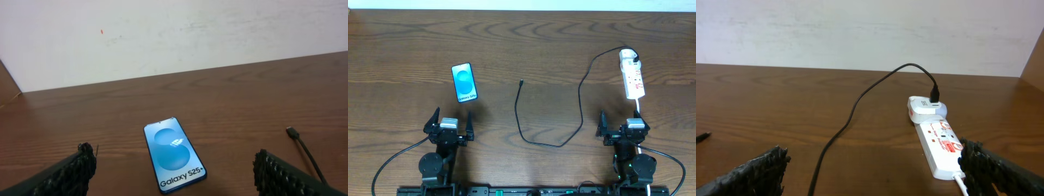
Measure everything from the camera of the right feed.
In the pointing direction, the distance still to close between the jaws and the white adapter at [924, 107] is twenty-two centimetres.
The side of the gripper that the white adapter at [924, 107] is on is the right.
